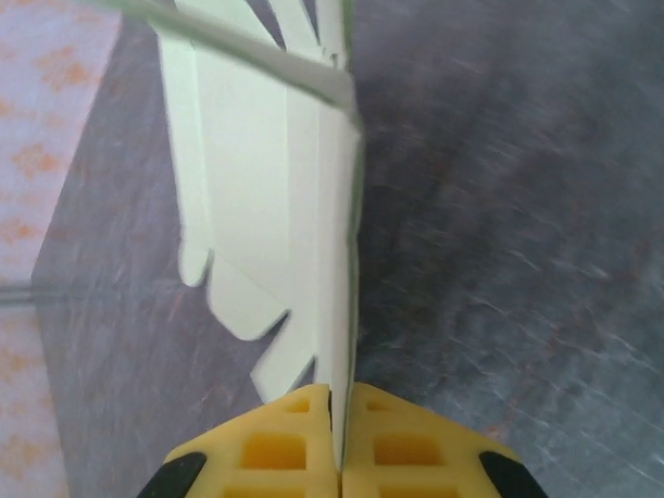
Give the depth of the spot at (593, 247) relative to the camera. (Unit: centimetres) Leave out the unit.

15.2

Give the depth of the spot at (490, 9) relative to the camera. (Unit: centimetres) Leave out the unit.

18.0

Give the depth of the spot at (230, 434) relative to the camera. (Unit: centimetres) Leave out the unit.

6.9

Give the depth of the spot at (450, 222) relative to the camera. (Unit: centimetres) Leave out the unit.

19.1

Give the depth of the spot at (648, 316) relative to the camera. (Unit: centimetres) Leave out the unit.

14.1

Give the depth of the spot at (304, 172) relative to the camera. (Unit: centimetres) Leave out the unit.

24.1

